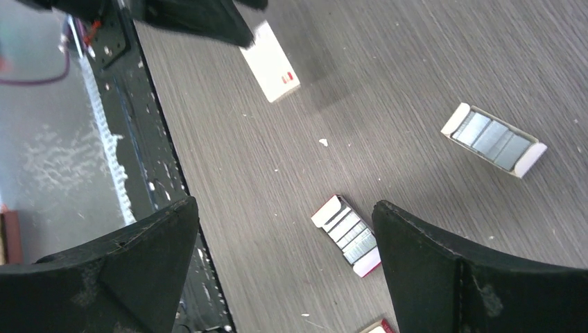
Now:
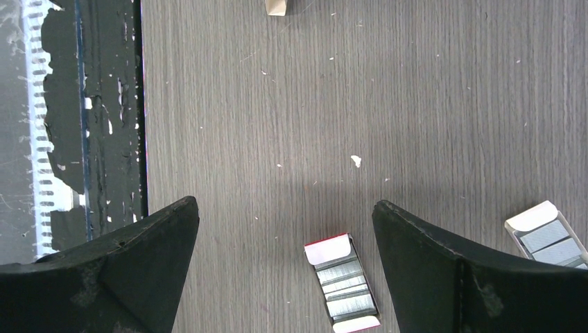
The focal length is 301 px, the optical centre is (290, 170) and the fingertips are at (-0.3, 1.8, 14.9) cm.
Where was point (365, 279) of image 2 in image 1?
[365, 225]
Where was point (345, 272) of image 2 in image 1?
[348, 224]
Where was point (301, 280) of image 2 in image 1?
[323, 247]
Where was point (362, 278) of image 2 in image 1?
[362, 225]
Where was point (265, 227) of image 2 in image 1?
[284, 218]
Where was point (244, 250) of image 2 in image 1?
[276, 242]
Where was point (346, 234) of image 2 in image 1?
[334, 194]
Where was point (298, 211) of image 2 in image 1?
[301, 196]
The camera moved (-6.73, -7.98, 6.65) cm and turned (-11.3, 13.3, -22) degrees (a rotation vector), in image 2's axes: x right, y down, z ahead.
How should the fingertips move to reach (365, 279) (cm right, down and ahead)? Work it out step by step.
Match in image 1: (365, 225)
Lens distortion: small
With the camera's turn undone = (365, 225) rotated by (11.3, -13.3, 22) degrees = (281, 176)
Disparity in y = 176 - 279 = -103 px
Pixels from centre = 176 - 170 = 6 px
Depth = (focal length · move down - pixels from centre · move ahead) / disparity = (301 · (-7.98) - 6 · 6.65) / (-103) = (-2401.98 - 39.9) / (-103) = -2441.88 / (-103) = 23.7 cm
Right of the camera = (x - centre x) · depth / focal length = (365 - 290) · 23.7 / 301 = 5.9 cm
Down from the camera = (y - centre y) · depth / focal length = (279 - 170) · 23.7 / 301 = 8.6 cm
From the fingertips = (right, down, depth) - fingertips = (5.9, 8.6, 23.7) - (-0.3, 1.8, 14.9) = (6.2, 6.8, 8.8) cm
Would closing now pinch that exact spot? no
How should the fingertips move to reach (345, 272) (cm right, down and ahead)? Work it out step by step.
Match in image 1: (348, 224)
Lens distortion: small
With the camera's turn undone = (348, 224) rotated by (11.3, -13.3, 22) degrees = (266, 169)
Disparity in y = 169 - 272 = -103 px
Pixels from centre = 169 - 170 = -1 px
Depth = (focal length · move down - pixels from centre · move ahead) / disparity = (301 · (-7.98) - (-1) · 6.65) / (-103) = (-2401.98 - (-6.65)) / (-103) = -2395.33 / (-103) = 23.3 cm
Right of the camera = (x - centre x) · depth / focal length = (345 - 290) · 23.3 / 301 = 4.3 cm
Down from the camera = (y - centre y) · depth / focal length = (272 - 170) · 23.3 / 301 = 7.9 cm
From the fingertips = (right, down, depth) - fingertips = (4.3, 7.9, 23.3) - (-0.3, 1.8, 14.9) = (4.6, 6.1, 8.4) cm
Would closing now pinch that exact spot? no
